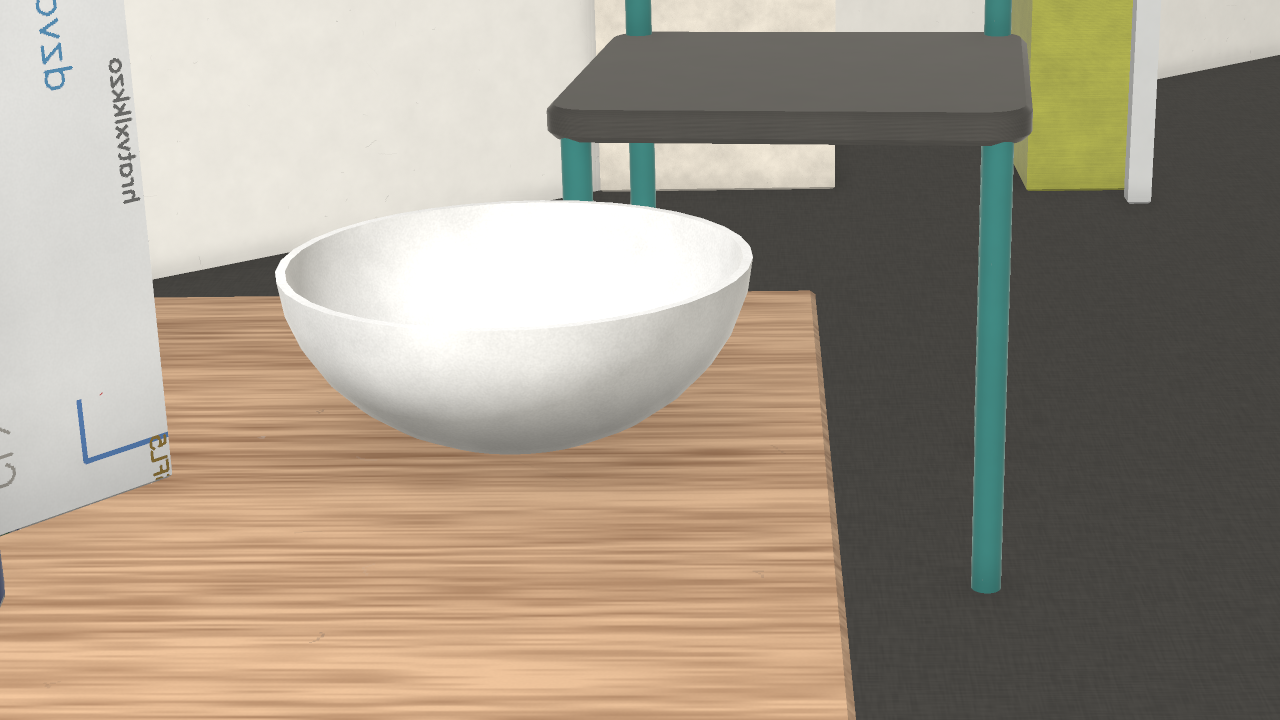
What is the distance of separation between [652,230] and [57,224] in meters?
0.207

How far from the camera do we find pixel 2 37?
568 mm

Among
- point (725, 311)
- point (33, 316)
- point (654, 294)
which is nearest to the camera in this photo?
point (33, 316)

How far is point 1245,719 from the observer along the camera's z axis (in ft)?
5.801

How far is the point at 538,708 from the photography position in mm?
493

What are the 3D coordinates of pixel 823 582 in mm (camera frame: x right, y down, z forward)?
(48, 58, 555)

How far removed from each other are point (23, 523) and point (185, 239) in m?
2.579

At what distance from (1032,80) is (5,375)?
296.5 centimetres

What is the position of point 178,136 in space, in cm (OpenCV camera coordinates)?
(-66.5, -32.2, 308.0)

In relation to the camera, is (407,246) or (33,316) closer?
(33,316)

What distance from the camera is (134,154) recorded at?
0.607 m

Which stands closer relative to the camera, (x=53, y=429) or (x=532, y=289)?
(x=53, y=429)

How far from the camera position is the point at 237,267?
3.159 meters

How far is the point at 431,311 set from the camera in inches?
28.32

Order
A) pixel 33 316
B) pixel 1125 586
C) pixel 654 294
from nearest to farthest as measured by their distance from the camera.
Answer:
pixel 33 316, pixel 654 294, pixel 1125 586

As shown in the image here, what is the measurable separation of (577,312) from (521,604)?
194 mm

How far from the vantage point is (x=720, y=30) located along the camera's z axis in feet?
11.293

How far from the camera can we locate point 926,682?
184.6 centimetres

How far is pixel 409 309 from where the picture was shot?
2.347ft

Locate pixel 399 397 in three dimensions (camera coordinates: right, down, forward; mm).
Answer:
(-69, 11, 616)

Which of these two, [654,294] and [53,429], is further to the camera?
[654,294]

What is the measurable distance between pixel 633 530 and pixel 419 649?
0.088 metres

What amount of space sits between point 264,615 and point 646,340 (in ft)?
0.447
